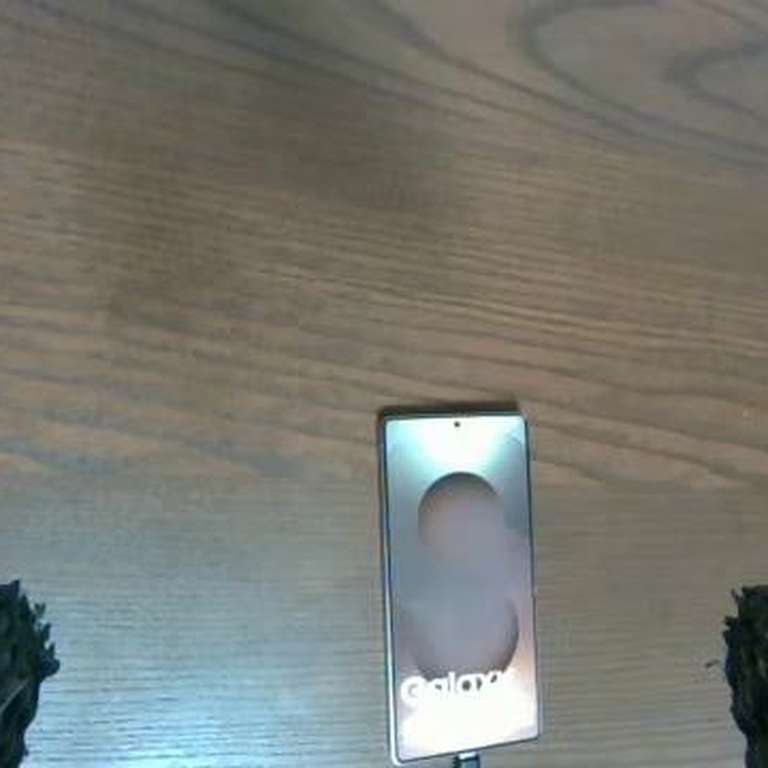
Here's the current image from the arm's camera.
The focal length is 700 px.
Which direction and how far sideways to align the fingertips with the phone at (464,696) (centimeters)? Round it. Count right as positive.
+4
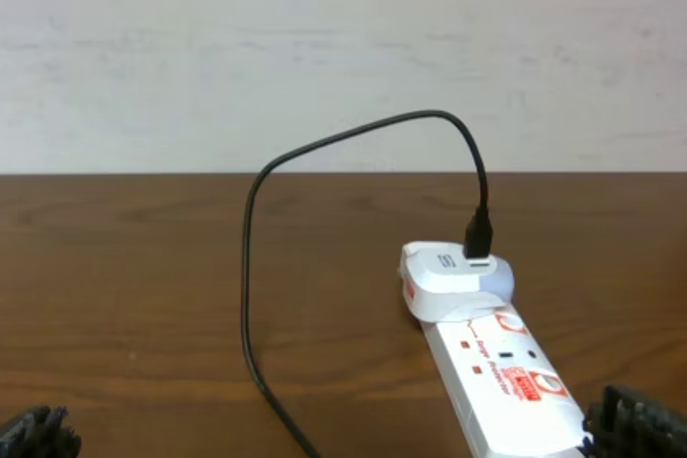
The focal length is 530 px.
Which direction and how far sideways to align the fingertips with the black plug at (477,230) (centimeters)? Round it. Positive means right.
+11
